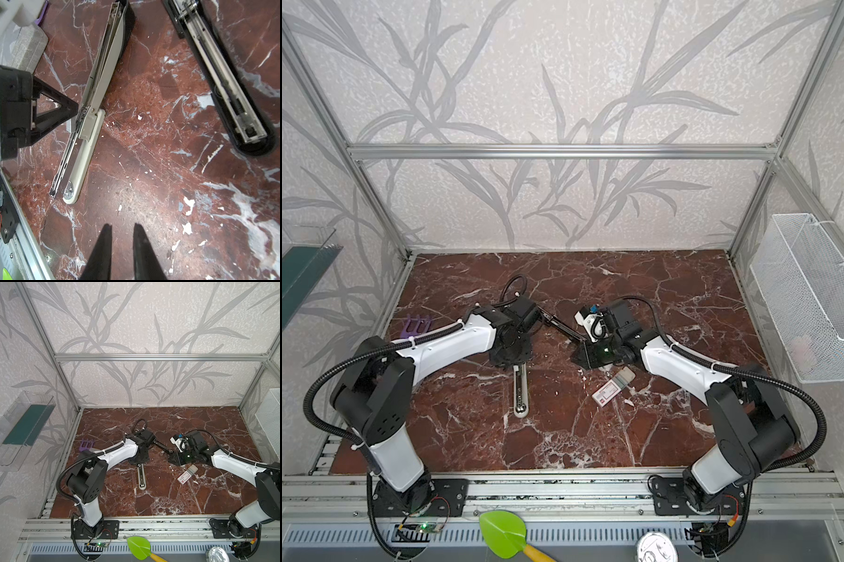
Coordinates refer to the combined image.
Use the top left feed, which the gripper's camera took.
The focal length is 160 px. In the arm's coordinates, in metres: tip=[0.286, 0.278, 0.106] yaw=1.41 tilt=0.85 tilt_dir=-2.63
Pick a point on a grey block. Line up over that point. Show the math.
Grey block: at (27, 45)
Going straight down, the gripper lands at: (170, 202)
Offset right in the image ≈ -0.275 m
Offset up in the image ≈ 0.277 m
Image right, in the arm's axes = (cos(yaw), sin(yaw)) = (cos(1.41), sin(1.41)) = (0.160, 0.987)
Image up, in the arm's axes = (-sin(yaw), cos(yaw)) = (-0.987, 0.160)
Move = offset right · image right + offset up · image up = -0.275 · (0.160, 0.987) + 0.277 · (-0.987, 0.160) = (-0.317, -0.227) m
Goal = tip + move = (0.286, 0.278) + (-0.317, -0.227) = (-0.031, 0.051) m
Distance to move = √((-0.317)² + (-0.227)²) = 0.390 m
Lined up already (within 0.02 m)? 0.390 ≥ 0.02, so no
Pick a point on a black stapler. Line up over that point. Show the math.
Black stapler: at (224, 80)
Going straight down, the gripper lands at: (170, 202)
Offset right in the image ≈ 0.061 m
Offset up in the image ≈ 0.102 m
Image right, in the arm's axes = (cos(yaw), sin(yaw)) = (cos(1.41), sin(1.41)) = (0.160, 0.987)
Image up, in the arm's axes = (-sin(yaw), cos(yaw)) = (-0.987, 0.160)
Move = offset right · image right + offset up · image up = 0.061 · (0.160, 0.987) + 0.102 · (-0.987, 0.160) = (-0.091, 0.077) m
Goal = tip + move = (0.286, 0.278) + (-0.091, 0.077) = (0.195, 0.355) m
Distance to move = √((-0.091)² + 0.077²) = 0.119 m
Lined up already (within 0.02 m)? 0.119 ≥ 0.02, so no
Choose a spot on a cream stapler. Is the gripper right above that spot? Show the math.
Cream stapler: at (90, 125)
Going straight down, the gripper lands at: (170, 202)
Offset right in the image ≈ -0.105 m
Offset up in the image ≈ 0.091 m
Image right, in the arm's axes = (cos(yaw), sin(yaw)) = (cos(1.41), sin(1.41)) = (0.160, 0.987)
Image up, in the arm's axes = (-sin(yaw), cos(yaw)) = (-0.987, 0.160)
Move = offset right · image right + offset up · image up = -0.105 · (0.160, 0.987) + 0.091 · (-0.987, 0.160) = (-0.107, -0.089) m
Goal = tip + move = (0.286, 0.278) + (-0.107, -0.089) = (0.179, 0.189) m
Distance to move = √((-0.107)² + (-0.089)²) = 0.139 m
Lined up (within 0.02 m)? 0.139 ≥ 0.02, so no
